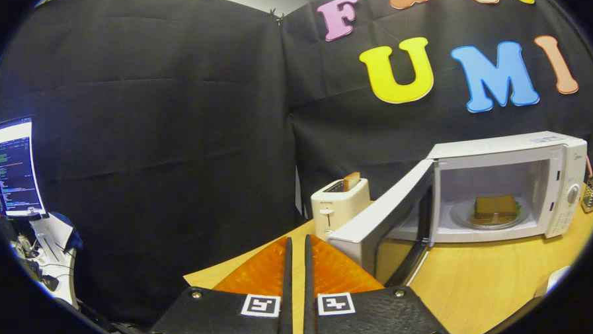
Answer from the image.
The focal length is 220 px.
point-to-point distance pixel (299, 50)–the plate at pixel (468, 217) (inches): 46
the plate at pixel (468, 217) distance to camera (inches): 17
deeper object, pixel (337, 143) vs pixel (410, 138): pixel (337, 143)
